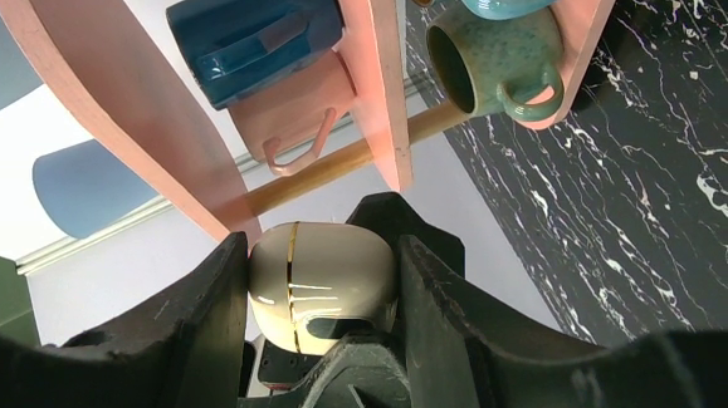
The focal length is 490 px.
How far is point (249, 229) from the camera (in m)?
0.486
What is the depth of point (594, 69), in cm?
43.1
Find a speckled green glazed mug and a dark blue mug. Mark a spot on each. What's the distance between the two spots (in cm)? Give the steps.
Speckled green glazed mug: pixel (494, 67), depth: about 38.8 cm
Dark blue mug: pixel (265, 24), depth: about 32.9 cm
Difference in the image plane: about 17.4 cm
Depth difference = 38.8 - 32.9 = 5.9 cm
Total distance = sqrt(difference in the image plane^2 + depth difference^2) = sqrt(17.4^2 + 5.9^2) = 18.4 cm
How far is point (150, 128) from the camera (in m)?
0.322
